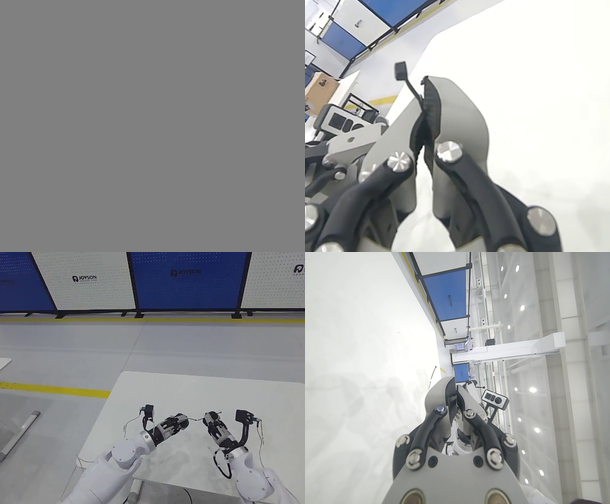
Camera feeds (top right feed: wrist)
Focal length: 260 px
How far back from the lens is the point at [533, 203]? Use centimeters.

24.8 centimeters.

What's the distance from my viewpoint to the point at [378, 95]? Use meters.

2.667 meters.

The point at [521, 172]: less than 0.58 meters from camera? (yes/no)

Yes.

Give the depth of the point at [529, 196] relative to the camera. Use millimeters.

255 millimeters.

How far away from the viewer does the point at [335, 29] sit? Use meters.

4.179 meters.

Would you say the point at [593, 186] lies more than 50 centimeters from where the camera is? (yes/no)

No.

